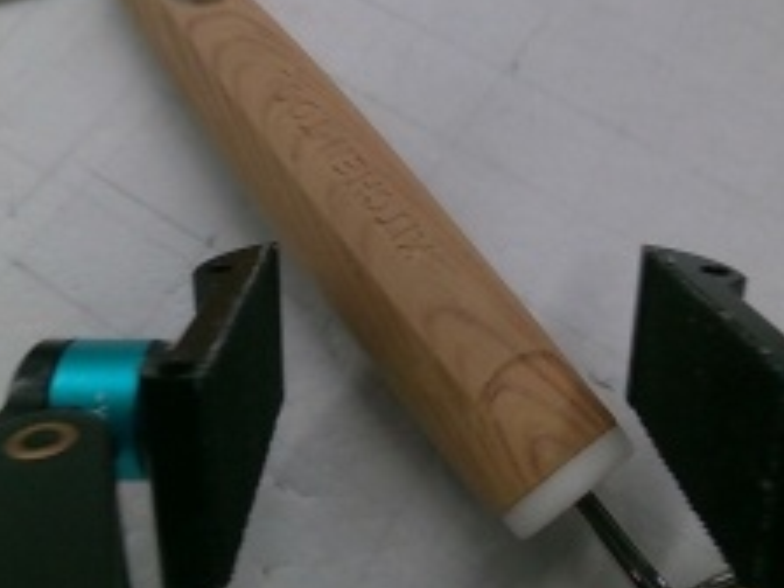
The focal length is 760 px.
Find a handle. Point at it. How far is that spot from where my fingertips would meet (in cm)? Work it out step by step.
Where the fingertips would meet: pixel (454, 309), depth ≈ 11.2 cm
Handle: pixel (516, 421), depth ≈ 9.4 cm
Ahead = object depth − fingertip depth = 9.4 − 11.2 = -1.8 cm
Right of the fingertips ≈ 0.6 cm
Down from the fingertips ≈ 1.3 cm
Distance = √(ahead² + right² + down²) = √((-1.8)² + 0.6² + 1.3²) = 2.3 cm
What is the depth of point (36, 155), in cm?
12.7
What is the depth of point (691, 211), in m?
0.13
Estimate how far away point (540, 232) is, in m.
0.13
